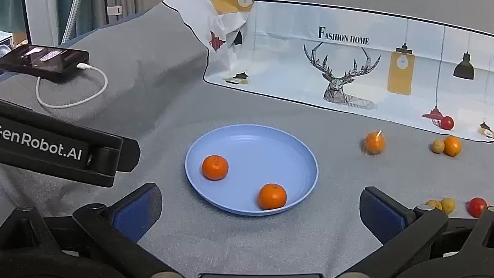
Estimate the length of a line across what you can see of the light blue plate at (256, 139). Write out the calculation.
Physical span: about 19.3 cm
Opposite edges: (184, 170), (318, 170)
Span in pixels = 318 - 184 = 134 px
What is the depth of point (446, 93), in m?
0.678
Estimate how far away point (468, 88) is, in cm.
65.4
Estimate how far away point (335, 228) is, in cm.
38.9
